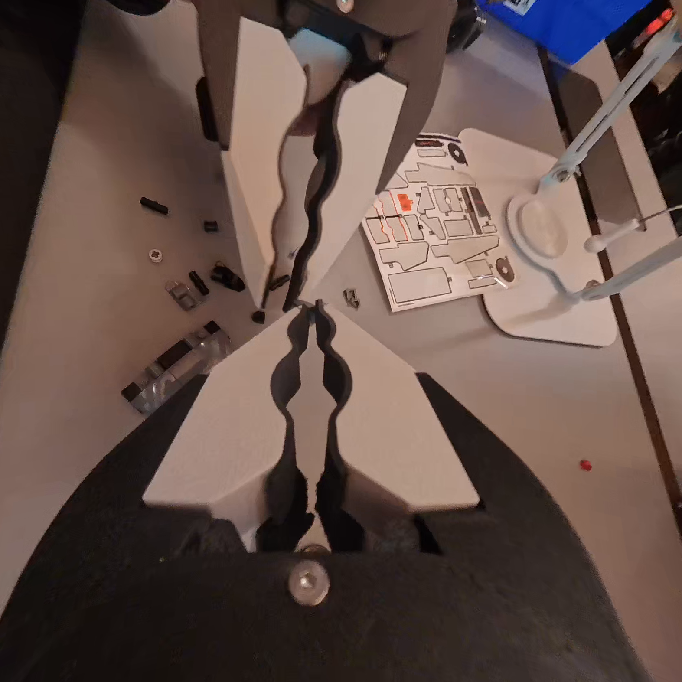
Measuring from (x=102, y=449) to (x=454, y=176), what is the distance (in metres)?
0.35

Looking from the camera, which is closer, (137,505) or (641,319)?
(137,505)

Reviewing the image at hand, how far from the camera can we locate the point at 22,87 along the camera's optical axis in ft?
0.61

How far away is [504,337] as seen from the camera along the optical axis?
314mm

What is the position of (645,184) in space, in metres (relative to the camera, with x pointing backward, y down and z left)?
(-0.508, -0.209, -0.404)

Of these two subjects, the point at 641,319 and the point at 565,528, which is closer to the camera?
the point at 565,528

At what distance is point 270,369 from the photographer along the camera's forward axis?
0.308ft

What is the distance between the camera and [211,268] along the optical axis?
0.22 meters

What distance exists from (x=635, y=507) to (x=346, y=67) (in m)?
0.39

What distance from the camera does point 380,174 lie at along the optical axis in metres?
0.15

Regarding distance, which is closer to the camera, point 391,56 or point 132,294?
point 391,56

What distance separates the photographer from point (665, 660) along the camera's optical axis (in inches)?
11.13

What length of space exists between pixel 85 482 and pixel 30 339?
6.23 inches

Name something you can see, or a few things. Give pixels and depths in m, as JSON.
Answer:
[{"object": "sticker sheet", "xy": [435, 235], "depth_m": 0.309}]

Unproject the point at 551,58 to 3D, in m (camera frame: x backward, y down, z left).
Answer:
(-0.510, -0.389, -0.285)

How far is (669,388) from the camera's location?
0.39 m

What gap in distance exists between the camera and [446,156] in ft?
1.12

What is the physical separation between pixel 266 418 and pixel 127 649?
0.145 feet
